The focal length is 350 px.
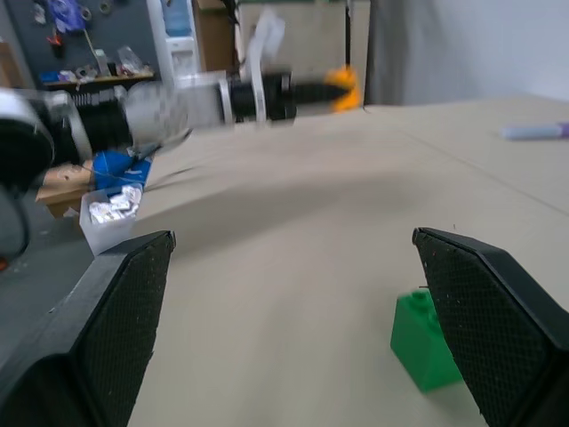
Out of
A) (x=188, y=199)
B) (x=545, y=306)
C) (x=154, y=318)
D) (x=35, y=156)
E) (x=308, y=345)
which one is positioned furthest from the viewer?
(x=188, y=199)

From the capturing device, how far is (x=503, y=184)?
376 mm

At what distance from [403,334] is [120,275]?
15.7cm

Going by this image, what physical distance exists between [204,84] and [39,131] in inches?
5.86

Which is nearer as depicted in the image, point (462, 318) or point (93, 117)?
point (462, 318)

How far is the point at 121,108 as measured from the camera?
0.329m

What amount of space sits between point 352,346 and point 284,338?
0.040 m

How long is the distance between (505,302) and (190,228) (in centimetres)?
29.2

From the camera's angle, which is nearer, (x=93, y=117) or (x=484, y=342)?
(x=484, y=342)

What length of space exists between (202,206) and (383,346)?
0.756 ft

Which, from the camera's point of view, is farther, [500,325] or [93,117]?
[93,117]

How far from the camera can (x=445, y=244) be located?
8.6 cm

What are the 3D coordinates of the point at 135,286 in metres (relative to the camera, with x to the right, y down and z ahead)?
(-0.031, 0.016, 0.075)

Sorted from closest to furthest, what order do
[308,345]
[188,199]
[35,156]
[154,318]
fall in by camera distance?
[154,318]
[308,345]
[35,156]
[188,199]

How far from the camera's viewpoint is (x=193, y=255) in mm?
289

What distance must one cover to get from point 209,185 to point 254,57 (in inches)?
5.82

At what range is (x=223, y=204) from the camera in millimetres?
367

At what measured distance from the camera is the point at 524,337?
6.0 centimetres

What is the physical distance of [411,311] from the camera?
173mm

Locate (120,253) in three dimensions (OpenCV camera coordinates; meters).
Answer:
(-0.035, 0.009, 0.078)

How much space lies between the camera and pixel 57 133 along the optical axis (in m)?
0.310

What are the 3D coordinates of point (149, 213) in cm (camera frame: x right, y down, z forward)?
(-13.1, 0.0, 35.7)

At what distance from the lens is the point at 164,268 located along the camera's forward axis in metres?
0.094
